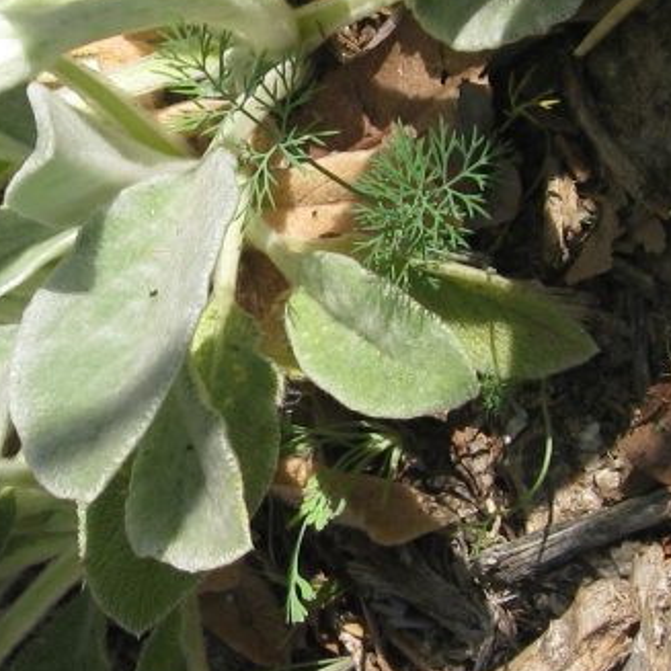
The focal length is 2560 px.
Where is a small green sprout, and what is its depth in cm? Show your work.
Pixel: (421, 198)
Edge pixels: (372, 269), (475, 128)
Apparent size = sqrt((475 - 372)**2 + (269 - 128)**2) = 175 px
Actual size ~ 3.6 cm
Distance = focal length * actual size / apparent size = 2560 * 3.6 / 175 = 52.7 cm
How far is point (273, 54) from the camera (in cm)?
53.4
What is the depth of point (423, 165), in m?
0.524
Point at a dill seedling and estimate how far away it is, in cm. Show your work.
Pixel: (329, 495)
Edge pixels: (286, 618), (356, 419)
Apparent size = sqrt((356 - 286)**2 + (618 - 419)**2) = 211 px
Actual size ~ 4.7 cm
Distance = focal length * actual size / apparent size = 2560 * 4.7 / 211 = 57.0 cm
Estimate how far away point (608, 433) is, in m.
0.559
